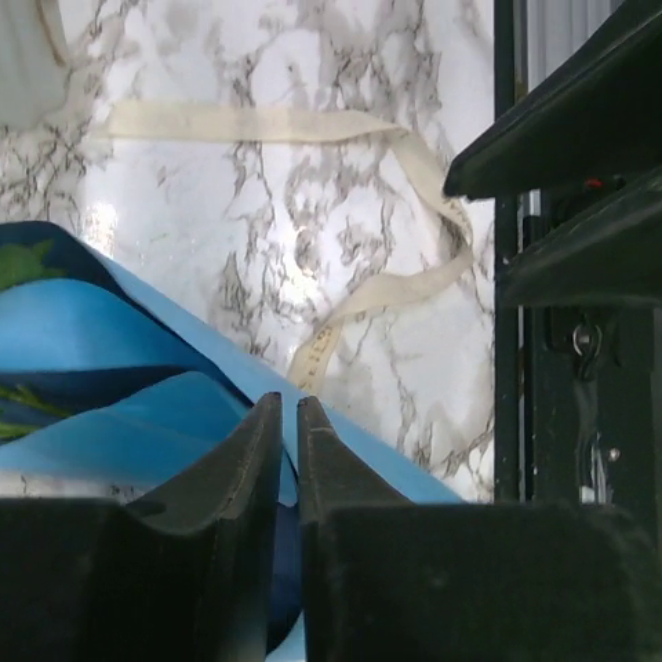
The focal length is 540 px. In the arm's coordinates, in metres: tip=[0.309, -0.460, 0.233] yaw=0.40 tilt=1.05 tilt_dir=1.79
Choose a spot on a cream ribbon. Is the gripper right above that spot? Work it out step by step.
Cream ribbon: pixel (134, 117)
Going straight down, the gripper lands at: (214, 412)
Gap right in the picture ≈ -0.052 m
Gap up in the picture ≈ 0.191 m
Picture right, in the arm's axes = (cos(yaw), sin(yaw)) = (cos(0.40), sin(0.40)) = (0.921, 0.389)
Picture up, in the arm's axes = (-sin(yaw), cos(yaw)) = (-0.389, 0.921)
Move = gap right * picture right + gap up * picture up = -0.052 * (0.921, 0.389) + 0.191 * (-0.389, 0.921) = (-0.122, 0.156) m
Target = tip + move = (0.309, -0.460) + (-0.122, 0.156) = (0.187, -0.304) m
Distance to move = sqrt((-0.122)^2 + 0.156^2) = 0.198 m
Lined up (within 0.02 m)? 0.198 >= 0.02, so no
